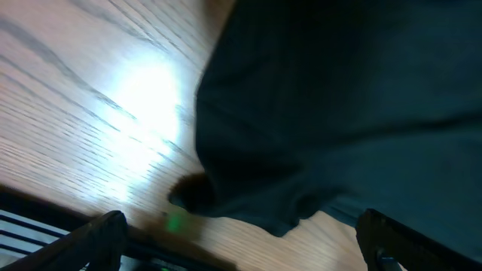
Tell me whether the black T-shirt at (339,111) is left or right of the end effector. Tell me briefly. I'm going with right.
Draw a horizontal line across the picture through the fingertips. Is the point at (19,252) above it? No.
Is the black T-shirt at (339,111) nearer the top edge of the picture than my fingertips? Yes.
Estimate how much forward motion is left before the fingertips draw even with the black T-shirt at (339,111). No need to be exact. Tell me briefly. It's 16cm.
